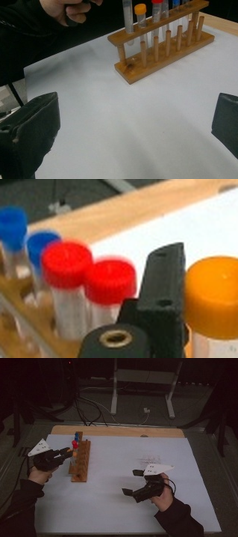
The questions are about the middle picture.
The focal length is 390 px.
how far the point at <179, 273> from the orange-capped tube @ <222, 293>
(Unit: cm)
Around 1.1 cm.
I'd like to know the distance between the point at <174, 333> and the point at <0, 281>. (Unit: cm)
Around 17.3 cm.
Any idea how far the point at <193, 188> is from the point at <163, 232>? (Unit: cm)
Around 15.3 cm.
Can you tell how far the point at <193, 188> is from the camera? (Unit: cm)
Around 54.4 cm.
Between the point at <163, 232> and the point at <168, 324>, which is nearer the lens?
The point at <168, 324>.
